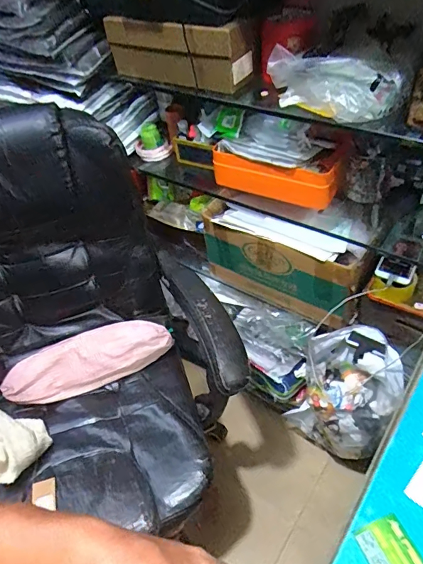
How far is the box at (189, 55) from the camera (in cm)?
88.6
